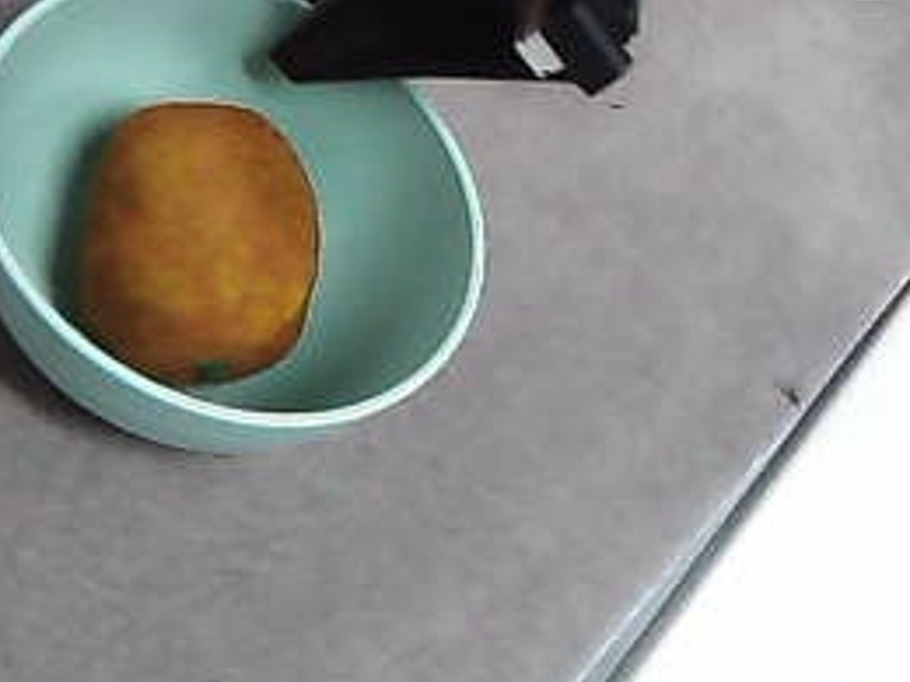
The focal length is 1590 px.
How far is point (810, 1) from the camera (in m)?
0.575
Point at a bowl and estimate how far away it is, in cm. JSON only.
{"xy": [124, 40], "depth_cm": 37.9}
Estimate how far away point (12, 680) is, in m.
0.339
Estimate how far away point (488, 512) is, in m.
0.414
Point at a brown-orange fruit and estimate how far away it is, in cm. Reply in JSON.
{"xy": [201, 250], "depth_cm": 35.5}
